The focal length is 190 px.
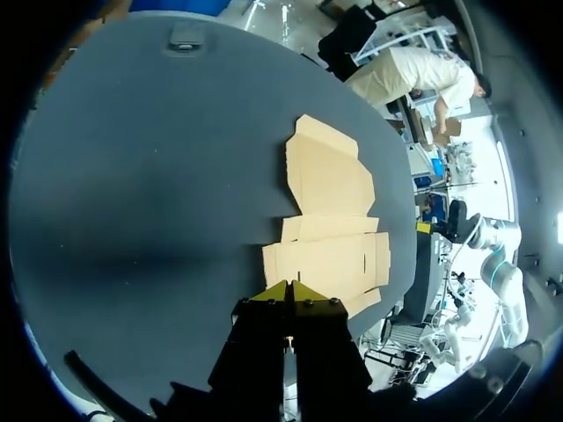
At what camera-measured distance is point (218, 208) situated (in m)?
0.207

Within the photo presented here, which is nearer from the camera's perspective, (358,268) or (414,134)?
(358,268)

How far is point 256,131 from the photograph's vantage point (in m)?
0.244

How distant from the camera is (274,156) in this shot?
26.0 cm

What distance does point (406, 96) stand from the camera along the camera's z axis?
1.104 m

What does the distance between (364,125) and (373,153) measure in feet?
0.287

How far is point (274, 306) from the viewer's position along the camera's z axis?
0.259 feet

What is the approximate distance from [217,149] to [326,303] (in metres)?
0.210

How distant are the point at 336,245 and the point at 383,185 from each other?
28.2 centimetres

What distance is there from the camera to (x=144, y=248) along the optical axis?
0.150 meters

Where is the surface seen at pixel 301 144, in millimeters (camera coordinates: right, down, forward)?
(20, -120, 289)

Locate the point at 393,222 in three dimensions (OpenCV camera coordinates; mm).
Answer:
(320, 18, 506)

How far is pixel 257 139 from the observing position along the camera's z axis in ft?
0.803

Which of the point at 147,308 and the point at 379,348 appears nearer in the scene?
the point at 147,308

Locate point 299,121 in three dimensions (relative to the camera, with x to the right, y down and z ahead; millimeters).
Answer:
(17, -165, 289)

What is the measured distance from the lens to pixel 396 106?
2619 mm

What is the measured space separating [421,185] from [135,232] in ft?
14.417

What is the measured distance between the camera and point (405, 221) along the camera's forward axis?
1.914ft

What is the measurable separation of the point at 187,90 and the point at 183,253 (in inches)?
8.50

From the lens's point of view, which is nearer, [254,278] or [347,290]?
[254,278]

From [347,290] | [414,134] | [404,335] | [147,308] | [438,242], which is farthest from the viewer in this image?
[404,335]

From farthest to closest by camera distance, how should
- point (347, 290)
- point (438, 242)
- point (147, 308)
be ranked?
1. point (438, 242)
2. point (347, 290)
3. point (147, 308)

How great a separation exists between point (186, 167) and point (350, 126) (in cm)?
38.7
